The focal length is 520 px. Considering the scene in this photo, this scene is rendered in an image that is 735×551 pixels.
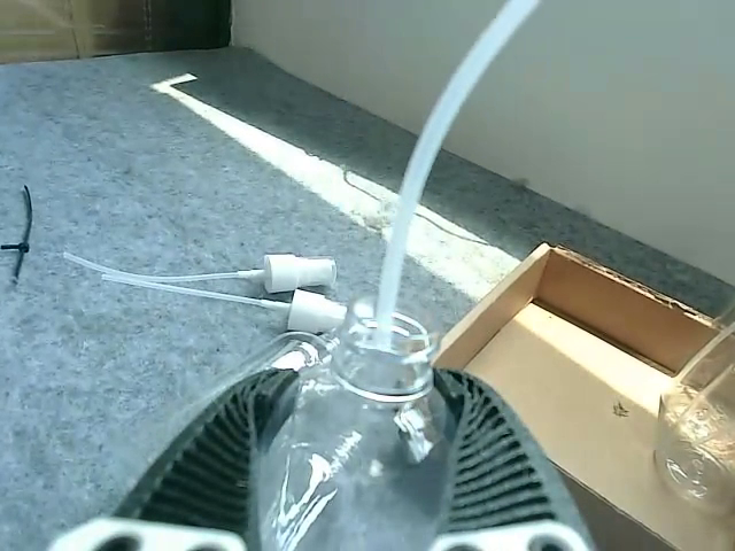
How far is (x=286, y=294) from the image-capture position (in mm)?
311

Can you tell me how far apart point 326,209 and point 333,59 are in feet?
0.913

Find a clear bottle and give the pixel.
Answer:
(385,346)

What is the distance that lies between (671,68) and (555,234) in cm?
14.4

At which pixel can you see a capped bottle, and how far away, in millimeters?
(701,436), 268 millimeters

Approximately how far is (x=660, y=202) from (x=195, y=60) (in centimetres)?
53.6

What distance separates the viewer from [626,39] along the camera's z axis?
1.289 feet

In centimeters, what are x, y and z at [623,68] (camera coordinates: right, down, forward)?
(18.7, -16.1, 40.1)

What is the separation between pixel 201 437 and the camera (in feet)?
0.286

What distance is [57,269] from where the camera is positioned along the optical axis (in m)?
0.299

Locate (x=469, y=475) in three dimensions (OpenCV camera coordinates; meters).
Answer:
(0.015, 0.034, 0.087)

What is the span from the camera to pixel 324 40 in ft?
1.954

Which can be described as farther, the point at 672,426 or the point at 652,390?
the point at 652,390

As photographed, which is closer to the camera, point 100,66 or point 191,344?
point 191,344

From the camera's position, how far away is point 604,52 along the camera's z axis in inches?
15.99

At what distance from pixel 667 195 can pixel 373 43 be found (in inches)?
12.95

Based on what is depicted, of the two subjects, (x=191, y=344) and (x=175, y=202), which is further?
(x=175, y=202)

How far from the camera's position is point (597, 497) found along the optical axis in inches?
7.42

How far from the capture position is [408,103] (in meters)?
0.548
